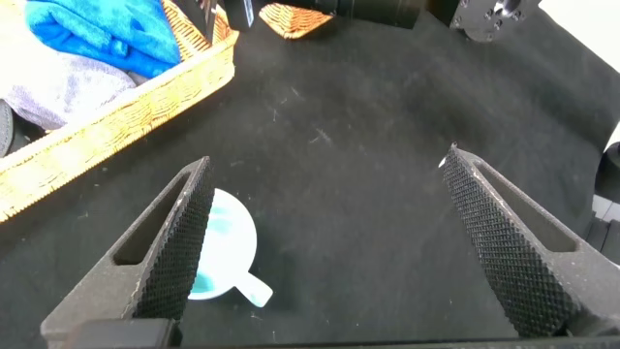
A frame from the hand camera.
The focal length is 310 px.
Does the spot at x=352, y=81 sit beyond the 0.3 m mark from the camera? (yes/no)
Yes.
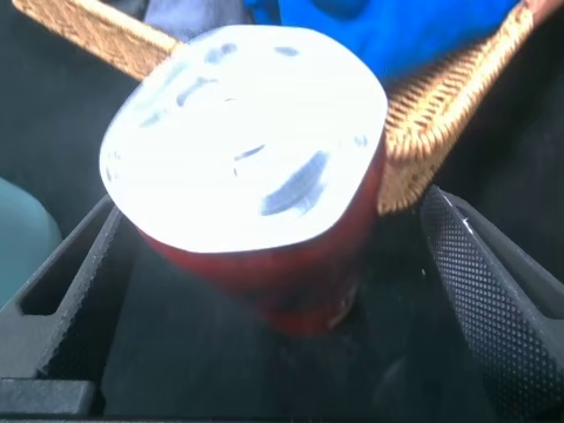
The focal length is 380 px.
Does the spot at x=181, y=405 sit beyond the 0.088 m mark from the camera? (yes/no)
Yes.
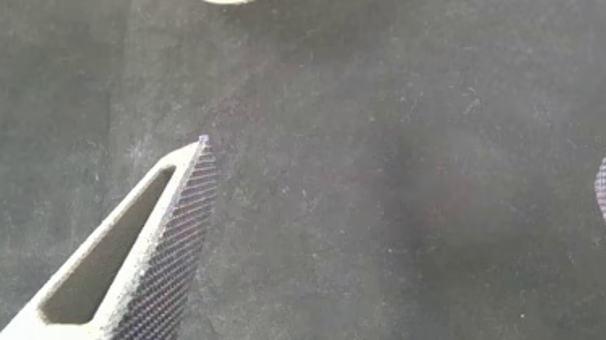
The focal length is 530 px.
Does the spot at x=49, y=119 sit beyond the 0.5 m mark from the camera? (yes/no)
No.
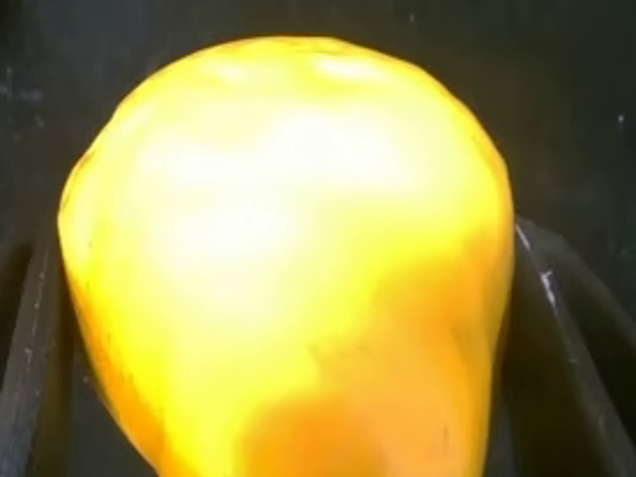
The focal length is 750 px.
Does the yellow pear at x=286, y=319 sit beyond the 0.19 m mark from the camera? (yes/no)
No.
